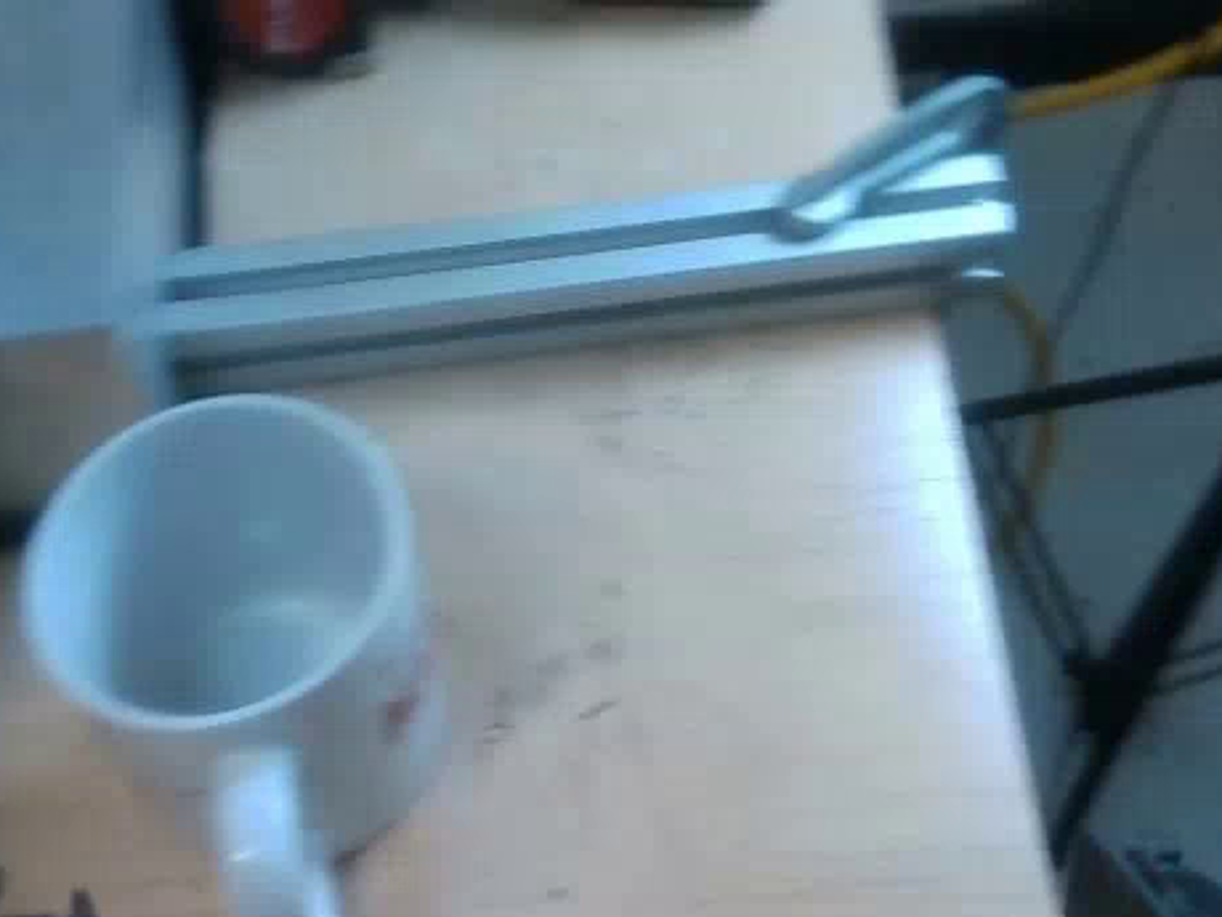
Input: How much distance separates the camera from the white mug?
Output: 41.5 centimeters
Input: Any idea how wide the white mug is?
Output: 7.2 centimeters
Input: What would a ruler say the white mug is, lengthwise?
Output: 11.9 centimeters
